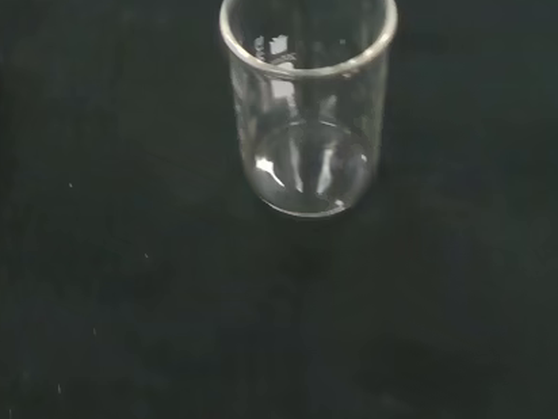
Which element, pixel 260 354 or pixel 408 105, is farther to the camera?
pixel 408 105

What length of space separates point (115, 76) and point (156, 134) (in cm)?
4.8

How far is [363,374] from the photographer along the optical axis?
1.111ft

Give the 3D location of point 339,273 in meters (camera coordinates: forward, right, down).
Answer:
(0.366, 0.026, 0.028)

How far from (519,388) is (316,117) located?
5.27 inches

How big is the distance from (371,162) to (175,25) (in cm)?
15.4

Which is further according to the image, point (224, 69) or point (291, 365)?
point (224, 69)

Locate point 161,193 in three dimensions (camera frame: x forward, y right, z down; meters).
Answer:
(0.393, -0.056, -0.008)

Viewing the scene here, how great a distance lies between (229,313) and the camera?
355 mm

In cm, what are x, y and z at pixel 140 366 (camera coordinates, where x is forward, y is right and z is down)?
(34.1, -5.8, 6.6)

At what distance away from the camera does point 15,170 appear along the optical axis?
15.82 inches

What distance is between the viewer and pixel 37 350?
1.135ft

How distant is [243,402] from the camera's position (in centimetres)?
33.2

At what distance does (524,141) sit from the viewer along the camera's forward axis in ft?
1.33

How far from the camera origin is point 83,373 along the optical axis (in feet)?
1.11

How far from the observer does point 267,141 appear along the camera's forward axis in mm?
347

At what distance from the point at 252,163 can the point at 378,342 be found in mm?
95

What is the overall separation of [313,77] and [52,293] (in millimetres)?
152

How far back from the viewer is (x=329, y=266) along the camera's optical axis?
36.8 cm

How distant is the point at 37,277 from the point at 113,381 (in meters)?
0.06

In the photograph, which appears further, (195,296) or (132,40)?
(132,40)
